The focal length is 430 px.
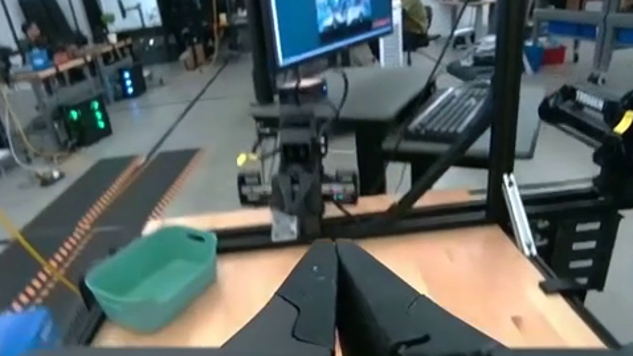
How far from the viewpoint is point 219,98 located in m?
5.534

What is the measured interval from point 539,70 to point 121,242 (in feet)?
16.098

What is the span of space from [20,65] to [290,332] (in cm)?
500.9

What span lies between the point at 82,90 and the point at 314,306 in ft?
17.890

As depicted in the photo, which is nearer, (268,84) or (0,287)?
(268,84)

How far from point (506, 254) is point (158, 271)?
630 millimetres

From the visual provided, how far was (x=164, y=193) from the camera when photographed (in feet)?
10.368

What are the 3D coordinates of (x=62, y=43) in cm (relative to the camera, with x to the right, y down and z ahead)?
(-294.4, -156.5, 482.1)

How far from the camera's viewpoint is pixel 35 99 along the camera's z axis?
13.738ft

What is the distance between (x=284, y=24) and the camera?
110.4 centimetres

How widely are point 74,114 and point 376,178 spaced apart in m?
4.269

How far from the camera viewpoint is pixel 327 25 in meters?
1.272

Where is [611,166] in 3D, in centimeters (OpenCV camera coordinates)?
(56.0, -2.2, 84.3)

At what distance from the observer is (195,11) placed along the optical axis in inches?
234.90

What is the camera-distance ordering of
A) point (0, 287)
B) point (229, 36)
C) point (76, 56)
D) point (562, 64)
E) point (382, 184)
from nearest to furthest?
point (382, 184), point (0, 287), point (76, 56), point (562, 64), point (229, 36)

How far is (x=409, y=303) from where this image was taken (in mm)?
70

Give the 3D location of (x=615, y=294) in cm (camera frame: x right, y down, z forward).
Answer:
(122.9, 48.3, 181.2)

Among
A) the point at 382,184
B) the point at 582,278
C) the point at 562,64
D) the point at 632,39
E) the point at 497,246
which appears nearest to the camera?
the point at 497,246

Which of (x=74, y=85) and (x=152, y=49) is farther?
(x=152, y=49)

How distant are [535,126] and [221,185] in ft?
8.010

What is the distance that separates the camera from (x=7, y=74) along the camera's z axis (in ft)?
12.606

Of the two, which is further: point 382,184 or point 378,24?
point 378,24

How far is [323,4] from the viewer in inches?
48.59
